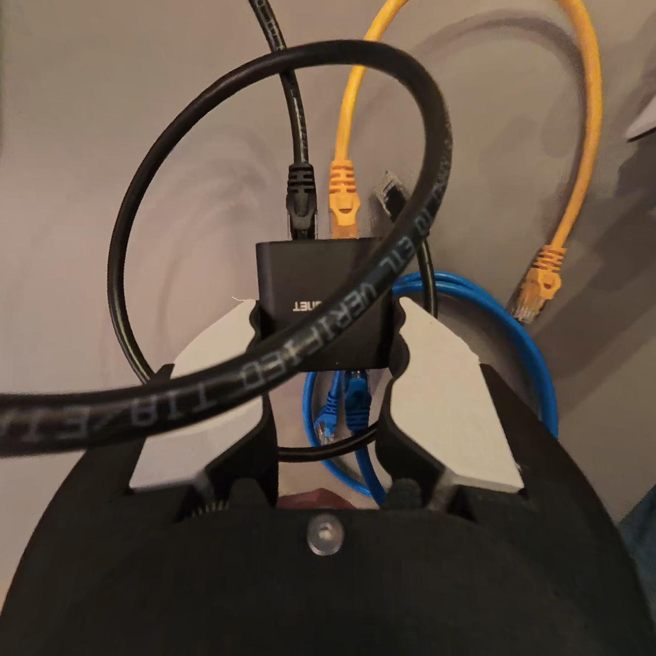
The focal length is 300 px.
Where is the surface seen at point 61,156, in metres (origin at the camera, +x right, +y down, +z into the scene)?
(-0.156, -0.100, 0.176)

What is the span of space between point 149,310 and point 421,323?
0.178 m

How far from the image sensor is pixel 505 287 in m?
0.167

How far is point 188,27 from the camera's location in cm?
14.9

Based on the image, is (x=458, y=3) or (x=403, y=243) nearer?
(x=403, y=243)

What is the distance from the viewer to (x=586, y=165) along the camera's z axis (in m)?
0.140

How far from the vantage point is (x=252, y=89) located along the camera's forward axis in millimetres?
154

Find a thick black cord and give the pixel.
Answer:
[201,393]

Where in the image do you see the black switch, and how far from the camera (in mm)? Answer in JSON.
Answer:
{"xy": [310, 273], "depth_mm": 112}

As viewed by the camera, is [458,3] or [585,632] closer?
[585,632]

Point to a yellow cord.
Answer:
(344,203)

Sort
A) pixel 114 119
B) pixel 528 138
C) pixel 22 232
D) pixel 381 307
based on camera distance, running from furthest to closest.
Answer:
pixel 22 232, pixel 114 119, pixel 528 138, pixel 381 307

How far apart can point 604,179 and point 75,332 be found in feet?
1.077

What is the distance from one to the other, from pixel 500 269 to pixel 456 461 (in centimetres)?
13.6

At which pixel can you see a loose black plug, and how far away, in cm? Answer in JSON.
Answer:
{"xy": [390, 195], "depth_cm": 15.4}

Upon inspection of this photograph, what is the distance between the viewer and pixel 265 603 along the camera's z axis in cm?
4.2

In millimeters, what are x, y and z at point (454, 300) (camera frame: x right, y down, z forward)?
(73, -16, 173)

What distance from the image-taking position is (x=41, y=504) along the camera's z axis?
0.271 m

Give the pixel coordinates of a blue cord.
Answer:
(357, 401)

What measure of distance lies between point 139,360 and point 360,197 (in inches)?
5.34

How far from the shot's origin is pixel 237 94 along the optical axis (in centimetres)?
15.6

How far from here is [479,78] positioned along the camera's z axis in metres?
0.141
